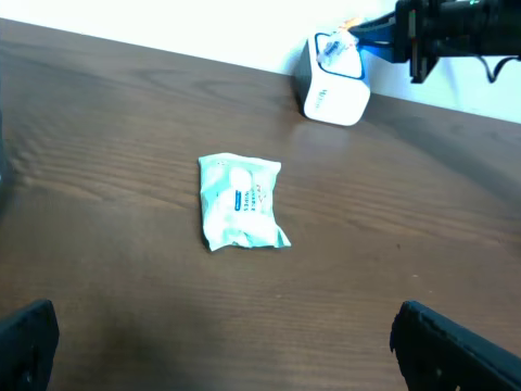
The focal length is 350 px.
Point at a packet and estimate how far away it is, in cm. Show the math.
Location: (238, 177)
Edges: (202, 204), (271, 198)
Size in pixels = sqrt((271 - 202)^2 + (204 - 198)^2) = 69 px
True size ≈ 6.2 cm
Depth = focal length * true size / size in pixels = 350 * 6.2 / 69 = 31.4 cm
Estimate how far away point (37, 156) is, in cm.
32.2
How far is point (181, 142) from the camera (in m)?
0.391
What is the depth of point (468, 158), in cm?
54.2
